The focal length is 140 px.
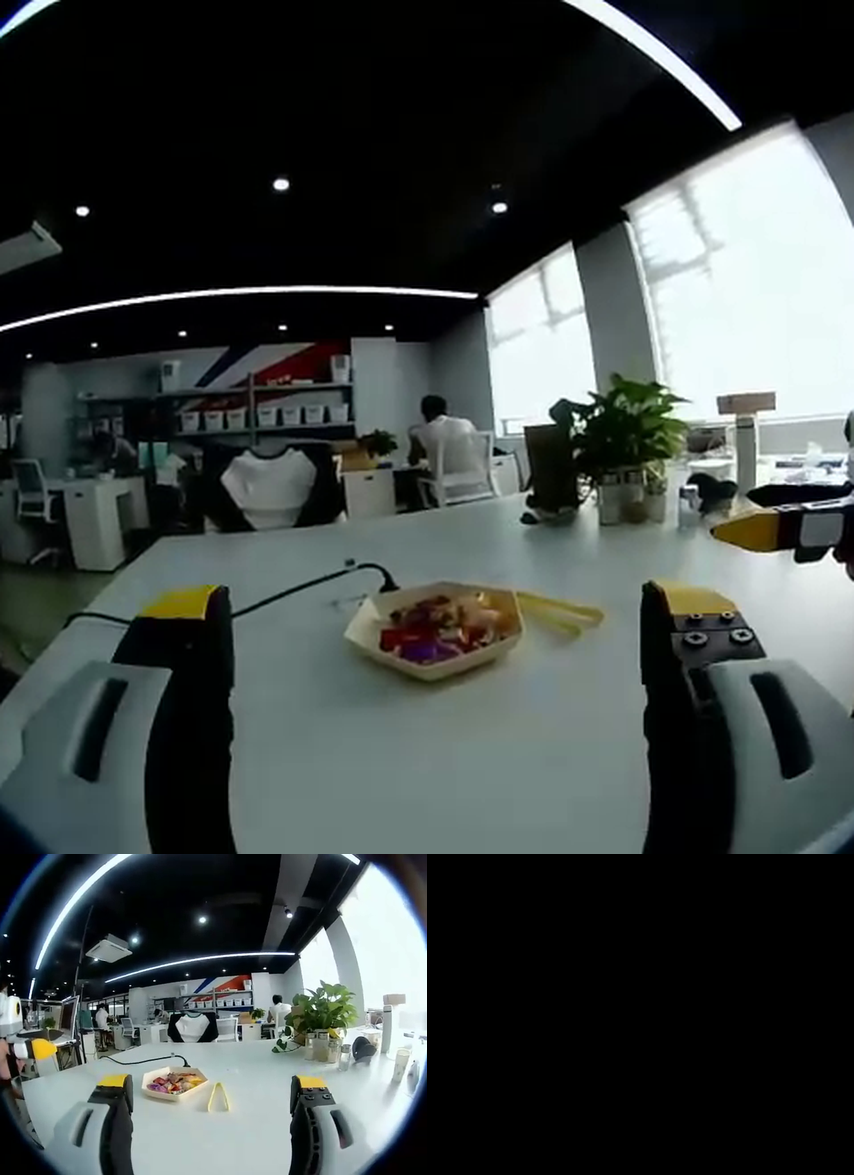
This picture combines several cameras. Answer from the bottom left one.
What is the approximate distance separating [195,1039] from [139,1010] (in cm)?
501.3

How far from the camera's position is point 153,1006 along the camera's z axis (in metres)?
5.462

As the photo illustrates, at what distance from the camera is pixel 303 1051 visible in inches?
23.88

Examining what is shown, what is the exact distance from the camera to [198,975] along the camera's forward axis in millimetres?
5364

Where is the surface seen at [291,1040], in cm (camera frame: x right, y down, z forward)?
(56.0, 19.4, 86.3)

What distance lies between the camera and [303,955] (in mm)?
3071

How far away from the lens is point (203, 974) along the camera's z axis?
527.7cm

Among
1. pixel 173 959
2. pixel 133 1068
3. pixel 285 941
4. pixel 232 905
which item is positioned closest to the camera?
pixel 133 1068

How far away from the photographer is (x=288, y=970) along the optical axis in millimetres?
4229

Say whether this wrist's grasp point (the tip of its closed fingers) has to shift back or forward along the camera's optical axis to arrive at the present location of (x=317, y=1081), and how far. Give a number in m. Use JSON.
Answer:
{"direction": "back", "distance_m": 0.056}

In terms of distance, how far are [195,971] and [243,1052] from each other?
15.564 feet

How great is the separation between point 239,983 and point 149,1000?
373.6 cm

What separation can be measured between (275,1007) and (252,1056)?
6.512ft

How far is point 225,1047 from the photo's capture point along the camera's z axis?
36.68 inches

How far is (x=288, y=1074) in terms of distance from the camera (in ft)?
1.319

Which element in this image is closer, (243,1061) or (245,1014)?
(243,1061)

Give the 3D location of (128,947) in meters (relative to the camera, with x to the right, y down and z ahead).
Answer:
(-1.939, -1.520, 2.590)

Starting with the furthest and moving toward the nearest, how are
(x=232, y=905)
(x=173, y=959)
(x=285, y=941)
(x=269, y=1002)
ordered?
(x=269, y=1002) > (x=173, y=959) > (x=285, y=941) > (x=232, y=905)

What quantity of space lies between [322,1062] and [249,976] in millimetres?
5042

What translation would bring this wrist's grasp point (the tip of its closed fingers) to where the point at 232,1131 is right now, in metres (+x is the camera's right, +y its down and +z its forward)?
(0.027, 0.165, 0.062)

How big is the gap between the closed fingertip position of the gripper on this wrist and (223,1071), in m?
0.413

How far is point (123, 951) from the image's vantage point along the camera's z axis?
8.050ft

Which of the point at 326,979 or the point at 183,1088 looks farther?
the point at 326,979

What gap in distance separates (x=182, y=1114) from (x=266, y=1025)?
2.704 m

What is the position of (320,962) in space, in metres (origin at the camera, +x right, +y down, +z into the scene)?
(2.458, -1.149, 2.331)

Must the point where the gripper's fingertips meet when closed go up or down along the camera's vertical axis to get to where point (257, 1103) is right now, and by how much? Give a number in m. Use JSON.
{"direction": "down", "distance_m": 0.163}
